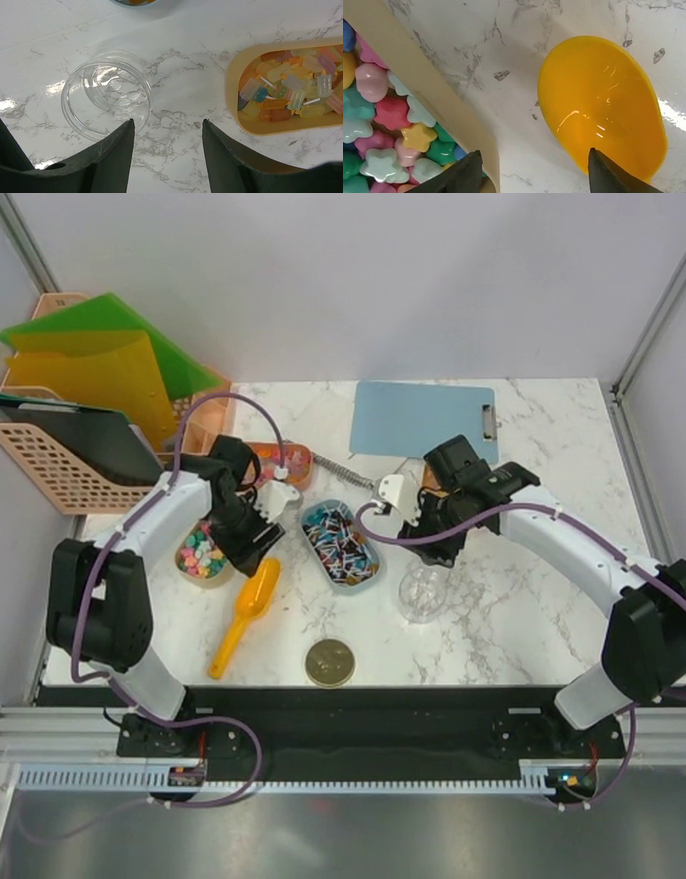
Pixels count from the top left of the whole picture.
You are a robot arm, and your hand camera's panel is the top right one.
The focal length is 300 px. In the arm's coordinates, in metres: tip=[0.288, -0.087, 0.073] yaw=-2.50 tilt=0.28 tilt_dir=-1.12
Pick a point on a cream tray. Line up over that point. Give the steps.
Cream tray: at (404, 64)
Spot straight below the gripper: (529, 91)
Error right in the picture ≈ -0.063 m
Error up in the picture ≈ 0.039 m
Picture right, in the arm's axes = (cos(yaw), sin(yaw)) = (cos(-2.50), sin(-2.50)) = (-0.801, -0.598)
Picture up, in the arm's axes = (-sin(yaw), cos(yaw)) = (0.598, -0.801)
Move = error right × picture right + error up × picture up = -0.063 × (-0.801, -0.598) + 0.039 × (0.598, -0.801) = (0.074, 0.006) m
New position = tip + move = (0.288, -0.087) + (0.074, 0.006) = (0.362, -0.081) m
Distance to move = √(0.074² + 0.006²) = 0.074 m
Lined up before moving (within 0.02 m)? 0.074 ≥ 0.02, so no
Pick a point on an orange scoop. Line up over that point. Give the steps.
Orange scoop: at (601, 106)
Spot straight below the gripper: (529, 91)
Error right in the picture ≈ 0.047 m
Error up in the picture ≈ -0.007 m
Picture right, in the arm's axes = (cos(yaw), sin(yaw)) = (cos(-2.50), sin(-2.50)) = (-0.801, -0.598)
Picture up, in the arm's axes = (-sin(yaw), cos(yaw)) = (0.598, -0.801)
Move = error right × picture right + error up × picture up = 0.047 × (-0.801, -0.598) + (-0.007) × (0.598, -0.801) = (-0.042, -0.022) m
New position = tip + move = (0.288, -0.087) + (-0.042, -0.022) = (0.246, -0.109) m
Distance to move = √((-0.042)² + (-0.022)²) = 0.047 m
Lined up before moving (within 0.02 m)? 0.047 ≥ 0.02, so no
